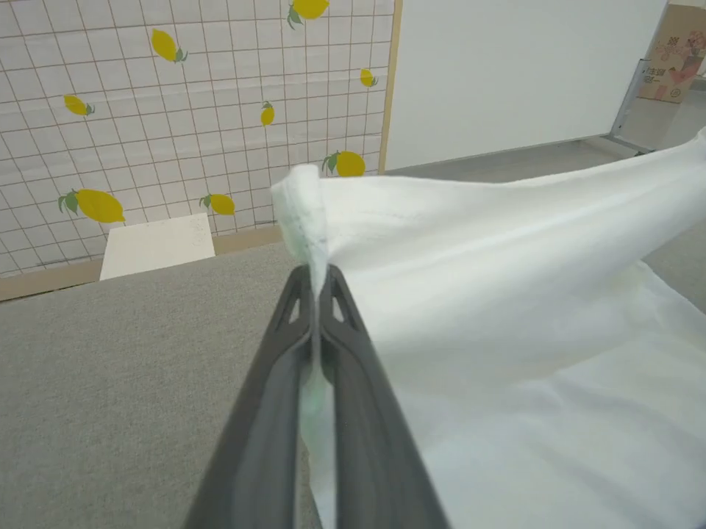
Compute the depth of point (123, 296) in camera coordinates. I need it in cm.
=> Roughly 31.0 centimeters.
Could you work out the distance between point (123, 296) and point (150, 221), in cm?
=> Looks like 54.4 centimeters.
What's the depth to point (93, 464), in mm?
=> Estimated at 196 millimeters.
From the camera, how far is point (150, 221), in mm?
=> 773 millimeters from the camera.
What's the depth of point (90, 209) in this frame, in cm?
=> It's 69.8 centimeters away.
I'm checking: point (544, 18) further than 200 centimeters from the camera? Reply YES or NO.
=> NO
